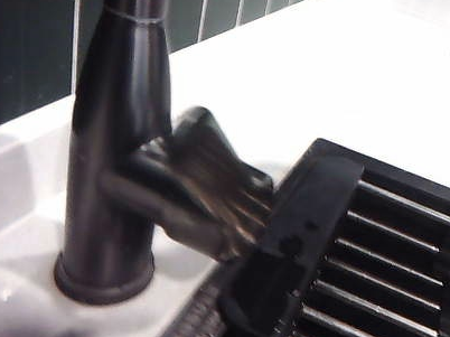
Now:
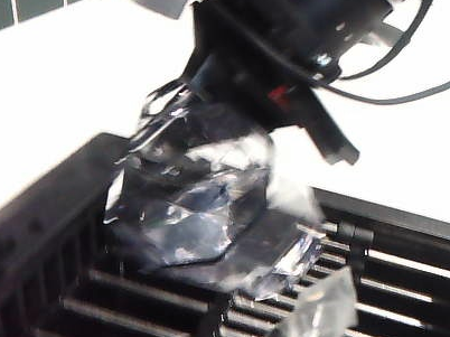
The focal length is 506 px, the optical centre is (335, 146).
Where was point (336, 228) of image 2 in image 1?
out of view
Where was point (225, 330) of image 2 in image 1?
out of view
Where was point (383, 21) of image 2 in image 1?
out of view
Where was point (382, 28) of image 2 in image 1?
out of view
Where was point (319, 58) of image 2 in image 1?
out of view
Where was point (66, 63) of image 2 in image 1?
[259, 71]
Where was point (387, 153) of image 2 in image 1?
out of view
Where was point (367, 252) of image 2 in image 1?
out of view
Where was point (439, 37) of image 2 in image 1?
out of view
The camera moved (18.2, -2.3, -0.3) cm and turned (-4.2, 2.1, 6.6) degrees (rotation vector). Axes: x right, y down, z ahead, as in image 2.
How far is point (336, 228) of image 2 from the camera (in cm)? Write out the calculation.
Same point in image 1: out of view, so can't triangulate
Estimated depth ~ 43.0 cm
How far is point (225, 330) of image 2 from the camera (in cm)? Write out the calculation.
Same point in image 1: out of view, so can't triangulate
Estimated depth ~ 39.6 cm
